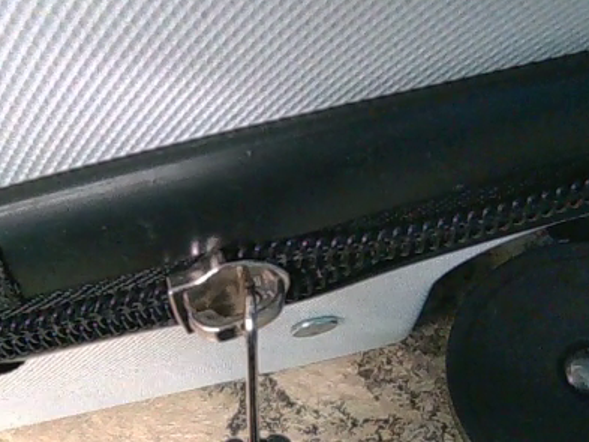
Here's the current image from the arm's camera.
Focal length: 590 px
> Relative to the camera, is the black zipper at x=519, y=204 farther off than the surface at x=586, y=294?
Nope.
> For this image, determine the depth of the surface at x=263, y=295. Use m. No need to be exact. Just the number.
0.09
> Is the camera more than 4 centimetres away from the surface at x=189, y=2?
Yep.
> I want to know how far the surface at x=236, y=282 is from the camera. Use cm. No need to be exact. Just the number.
9
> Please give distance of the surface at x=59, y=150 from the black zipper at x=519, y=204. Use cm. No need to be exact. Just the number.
6
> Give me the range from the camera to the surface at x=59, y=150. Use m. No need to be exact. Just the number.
0.08
